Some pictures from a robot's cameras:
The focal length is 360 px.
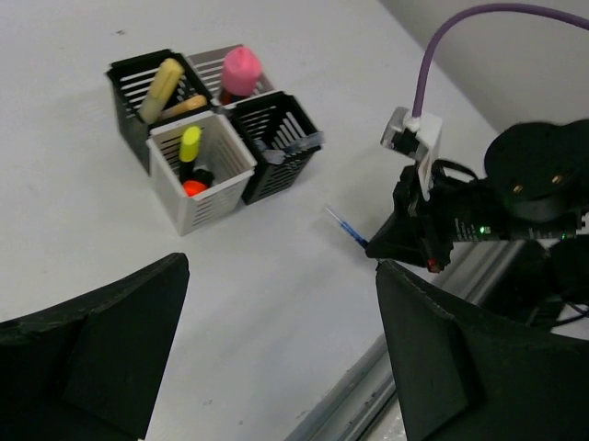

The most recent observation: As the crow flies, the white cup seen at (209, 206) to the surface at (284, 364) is 197 millimeters.
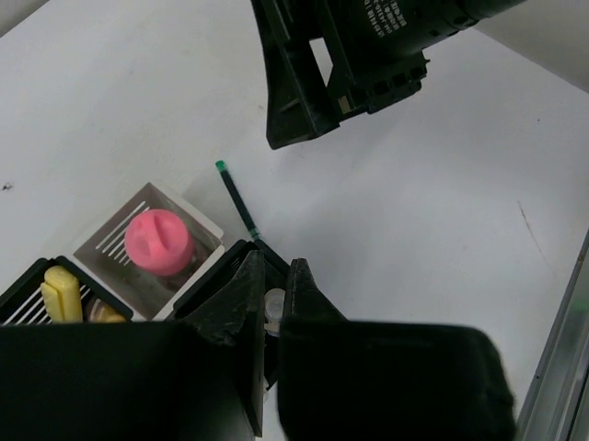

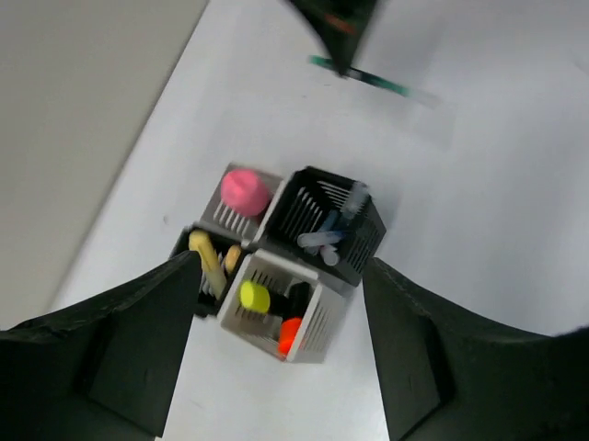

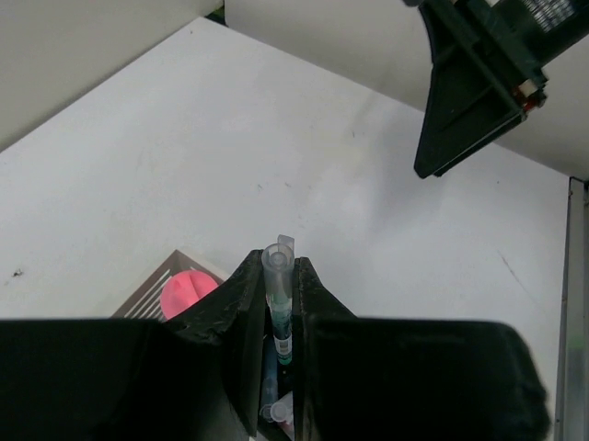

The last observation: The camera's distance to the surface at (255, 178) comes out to 477 millimeters.
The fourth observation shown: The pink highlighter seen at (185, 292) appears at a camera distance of 247 millimeters.
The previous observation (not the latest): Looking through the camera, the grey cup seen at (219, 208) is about 403 millimeters away.
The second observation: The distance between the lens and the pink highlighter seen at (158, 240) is 232 millimeters.
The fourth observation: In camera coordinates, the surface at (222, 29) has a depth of 656 millimeters.
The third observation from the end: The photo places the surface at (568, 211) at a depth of 425 millimeters.
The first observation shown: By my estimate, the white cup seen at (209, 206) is 388 millimeters from the camera.
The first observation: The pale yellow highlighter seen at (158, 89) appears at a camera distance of 398 millimeters.
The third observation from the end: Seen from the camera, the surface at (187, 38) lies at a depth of 442 millimeters.
